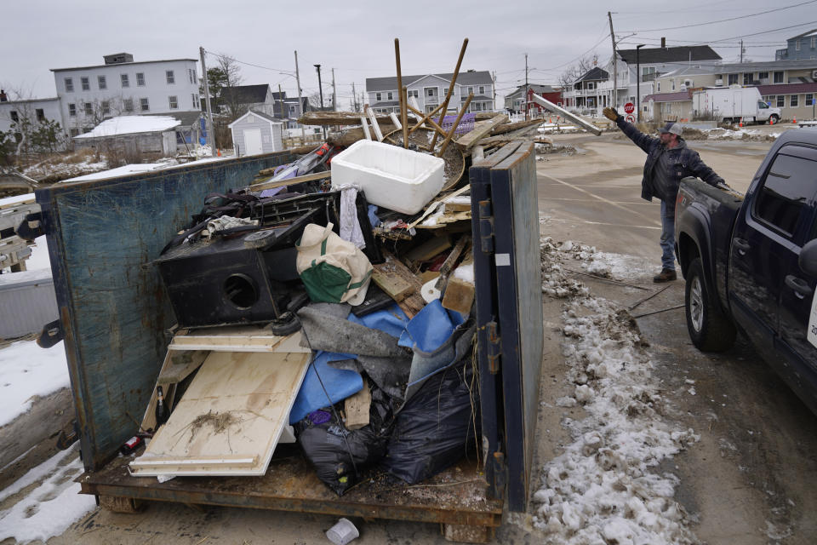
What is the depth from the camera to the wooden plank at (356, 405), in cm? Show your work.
Edge pixels: (364, 380), (364, 426)
Real size across the view: about 27.1 cm
Apparent size = 426 - 380 = 46 px
Focal length: about 560 px
Depth = focal length * real size / apparent size = 560 * 27.1 / 46 = 329.9 cm
